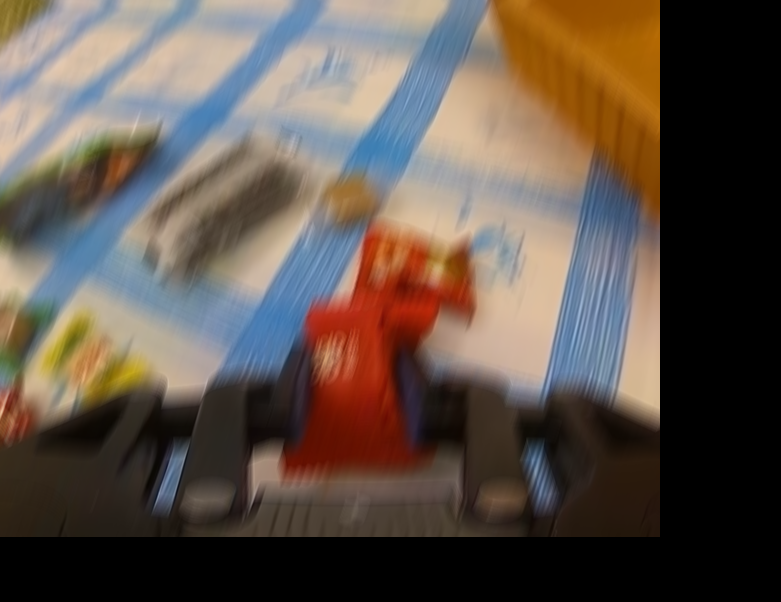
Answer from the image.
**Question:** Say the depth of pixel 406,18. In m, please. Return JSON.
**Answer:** {"result_m": 0.326}

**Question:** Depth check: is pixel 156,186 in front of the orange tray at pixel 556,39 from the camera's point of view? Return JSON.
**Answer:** {"result": false}

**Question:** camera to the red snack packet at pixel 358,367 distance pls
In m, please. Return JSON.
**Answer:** {"result_m": 0.134}

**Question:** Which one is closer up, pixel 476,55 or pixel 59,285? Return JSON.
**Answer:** {"result": "pixel 59,285"}

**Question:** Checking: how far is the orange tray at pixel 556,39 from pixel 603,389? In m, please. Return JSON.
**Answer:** {"result_m": 0.142}

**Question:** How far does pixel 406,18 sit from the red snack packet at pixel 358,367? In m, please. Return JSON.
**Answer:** {"result_m": 0.285}

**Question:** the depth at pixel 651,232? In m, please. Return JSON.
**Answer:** {"result_m": 0.196}

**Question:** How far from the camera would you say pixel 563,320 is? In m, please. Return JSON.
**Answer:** {"result_m": 0.180}

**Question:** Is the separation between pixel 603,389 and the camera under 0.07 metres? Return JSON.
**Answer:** {"result": false}

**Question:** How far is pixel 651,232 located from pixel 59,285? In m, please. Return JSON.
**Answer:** {"result_m": 0.285}

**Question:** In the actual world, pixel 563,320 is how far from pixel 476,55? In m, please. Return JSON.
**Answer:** {"result_m": 0.189}

